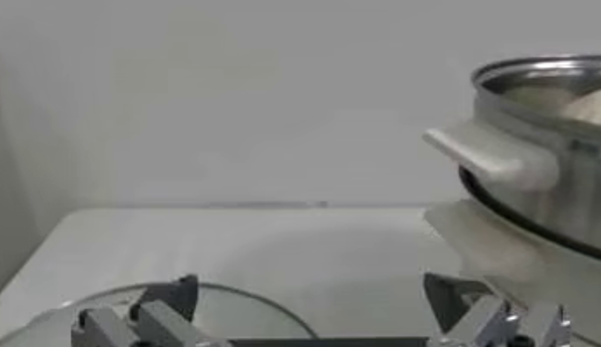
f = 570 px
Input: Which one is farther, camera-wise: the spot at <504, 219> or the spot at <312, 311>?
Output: I think the spot at <312, 311>.
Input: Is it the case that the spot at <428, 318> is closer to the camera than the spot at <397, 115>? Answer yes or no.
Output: yes
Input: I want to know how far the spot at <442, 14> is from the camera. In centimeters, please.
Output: Close to 65.8 centimetres.
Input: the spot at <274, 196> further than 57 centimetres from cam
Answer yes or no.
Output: yes
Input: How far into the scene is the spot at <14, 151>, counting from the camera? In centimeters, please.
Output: Close to 70.2 centimetres.
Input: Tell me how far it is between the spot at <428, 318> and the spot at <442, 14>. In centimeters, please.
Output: Best guess: 34.6 centimetres.
